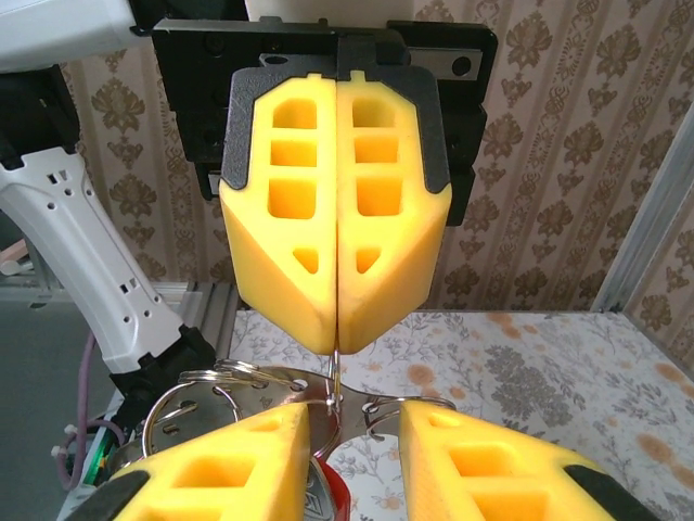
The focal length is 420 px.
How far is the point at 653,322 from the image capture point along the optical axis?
0.775m

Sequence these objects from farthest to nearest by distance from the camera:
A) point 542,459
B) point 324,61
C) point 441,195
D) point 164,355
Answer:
1. point 164,355
2. point 324,61
3. point 441,195
4. point 542,459

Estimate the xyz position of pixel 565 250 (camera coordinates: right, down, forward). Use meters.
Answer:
(0.405, -0.019, 0.793)

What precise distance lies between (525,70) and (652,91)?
217 millimetres

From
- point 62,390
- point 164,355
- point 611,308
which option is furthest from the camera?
point 611,308

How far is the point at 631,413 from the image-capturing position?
580mm

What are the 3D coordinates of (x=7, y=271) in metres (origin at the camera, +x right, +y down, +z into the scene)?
(-0.572, 0.019, 0.697)

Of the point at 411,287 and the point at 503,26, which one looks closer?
the point at 411,287

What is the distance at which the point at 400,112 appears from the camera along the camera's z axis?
10.1 centimetres

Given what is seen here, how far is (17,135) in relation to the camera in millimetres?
314

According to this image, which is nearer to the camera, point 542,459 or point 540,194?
point 542,459

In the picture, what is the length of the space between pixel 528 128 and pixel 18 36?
632 mm

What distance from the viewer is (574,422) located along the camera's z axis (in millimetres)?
556

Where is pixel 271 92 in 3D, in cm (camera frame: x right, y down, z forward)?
(-1.9, -4.0, 10.2)

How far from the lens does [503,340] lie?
68.9 centimetres

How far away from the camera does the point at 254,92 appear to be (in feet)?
0.335

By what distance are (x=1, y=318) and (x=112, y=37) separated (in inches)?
22.27

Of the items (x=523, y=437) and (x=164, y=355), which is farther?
(x=164, y=355)

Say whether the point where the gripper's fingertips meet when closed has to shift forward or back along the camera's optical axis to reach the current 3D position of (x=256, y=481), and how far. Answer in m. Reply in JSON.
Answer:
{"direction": "back", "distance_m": 0.032}

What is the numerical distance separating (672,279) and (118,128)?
933 mm

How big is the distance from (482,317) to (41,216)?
0.637 metres

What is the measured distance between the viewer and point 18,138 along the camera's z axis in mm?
315

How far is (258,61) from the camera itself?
0.398 feet

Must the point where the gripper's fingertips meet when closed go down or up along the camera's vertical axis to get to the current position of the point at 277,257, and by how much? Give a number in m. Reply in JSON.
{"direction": "up", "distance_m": 0.036}

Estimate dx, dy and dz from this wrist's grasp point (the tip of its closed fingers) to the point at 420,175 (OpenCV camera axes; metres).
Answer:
(0.014, -0.054, 0.000)

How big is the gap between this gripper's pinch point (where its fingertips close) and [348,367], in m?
0.522

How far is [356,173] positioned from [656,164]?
827 millimetres
